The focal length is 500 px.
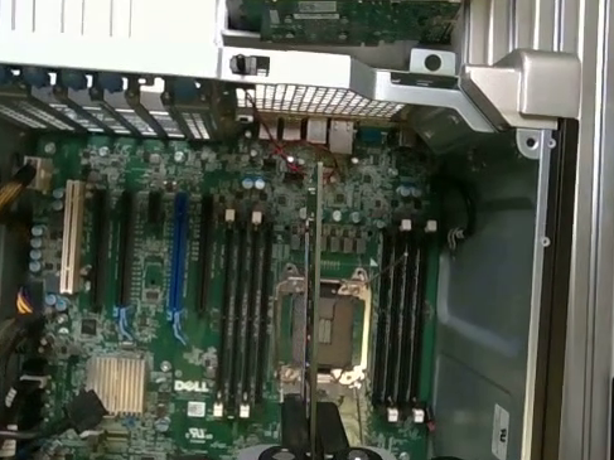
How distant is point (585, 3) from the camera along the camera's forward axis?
0.446m

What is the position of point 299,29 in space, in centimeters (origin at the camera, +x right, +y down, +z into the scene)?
(-0.6, -15.1, 37.4)

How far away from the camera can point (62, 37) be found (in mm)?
228

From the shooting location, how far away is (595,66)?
447mm

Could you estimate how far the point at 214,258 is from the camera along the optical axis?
1.273 feet

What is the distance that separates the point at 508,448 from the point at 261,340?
185mm

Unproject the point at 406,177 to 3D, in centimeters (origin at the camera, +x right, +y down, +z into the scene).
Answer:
(8.0, -4.3, 40.7)

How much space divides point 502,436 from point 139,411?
0.845 ft

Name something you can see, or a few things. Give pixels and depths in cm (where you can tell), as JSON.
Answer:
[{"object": "CPU socket", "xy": [332, 325], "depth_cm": 39.8}, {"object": "ram", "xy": [314, 287]}]

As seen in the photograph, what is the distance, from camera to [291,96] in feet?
1.065

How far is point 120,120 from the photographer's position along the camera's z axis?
321mm

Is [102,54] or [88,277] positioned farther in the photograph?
[88,277]

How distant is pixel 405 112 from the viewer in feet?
1.153

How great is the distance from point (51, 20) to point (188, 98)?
0.671 feet

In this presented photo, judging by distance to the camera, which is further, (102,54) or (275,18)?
(275,18)

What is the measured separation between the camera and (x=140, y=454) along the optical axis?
0.381 m

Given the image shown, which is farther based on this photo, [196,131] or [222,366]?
[222,366]

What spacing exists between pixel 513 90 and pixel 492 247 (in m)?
0.111
